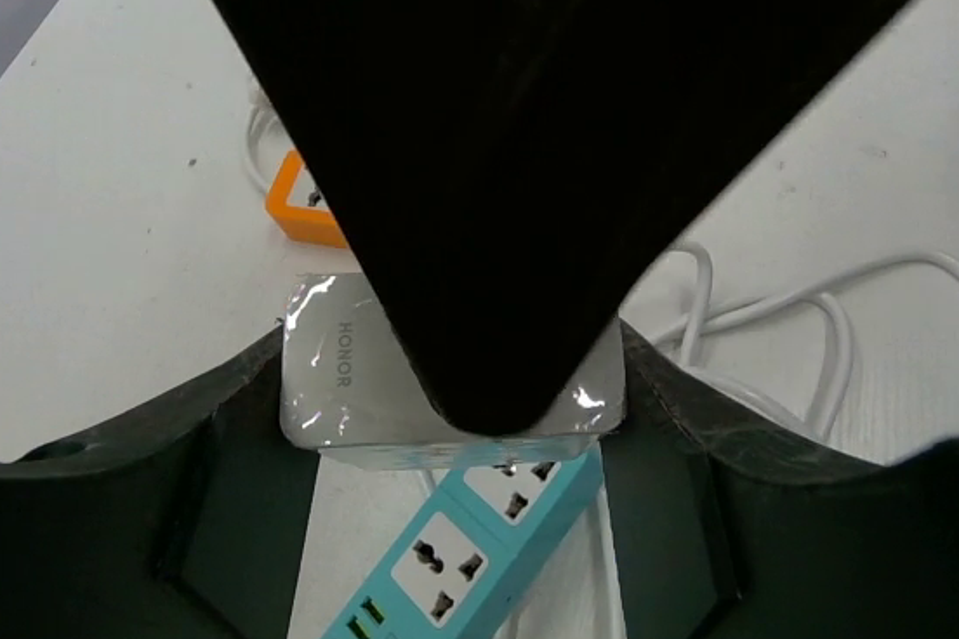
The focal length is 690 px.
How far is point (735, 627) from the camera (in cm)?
6.5
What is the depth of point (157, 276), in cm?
42.9
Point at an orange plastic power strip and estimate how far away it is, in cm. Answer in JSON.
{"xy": [299, 212], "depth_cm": 39.5}
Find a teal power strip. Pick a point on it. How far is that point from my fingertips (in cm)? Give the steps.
Where the fingertips would meet: pixel (464, 331), depth ≈ 14.9 cm
Teal power strip: pixel (445, 586), depth ≈ 27.8 cm
Forward = object depth - fingertip depth = 27.8 - 14.9 = 12.9 cm
Right of the fingertips ≈ -1.2 cm
Down from the fingertips ≈ 11.9 cm
Total distance = sqrt(forward^2 + right^2 + down^2) = sqrt(12.9^2 + (-1.2)^2 + 11.9^2) = 17.6 cm
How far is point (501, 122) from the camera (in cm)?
6.7
